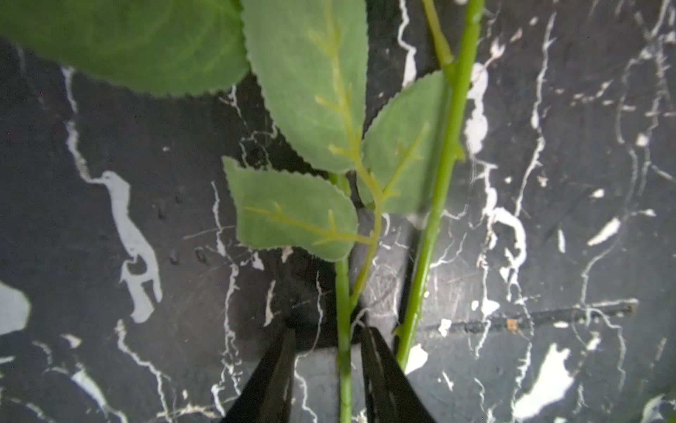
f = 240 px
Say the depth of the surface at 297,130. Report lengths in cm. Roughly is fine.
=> 6 centimetres
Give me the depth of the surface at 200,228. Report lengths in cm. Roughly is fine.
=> 8 centimetres
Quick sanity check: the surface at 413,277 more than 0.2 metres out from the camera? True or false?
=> false
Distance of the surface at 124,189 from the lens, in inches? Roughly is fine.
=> 3 inches
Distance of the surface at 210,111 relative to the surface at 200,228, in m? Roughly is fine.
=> 0.04 metres
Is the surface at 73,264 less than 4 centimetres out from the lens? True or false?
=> false
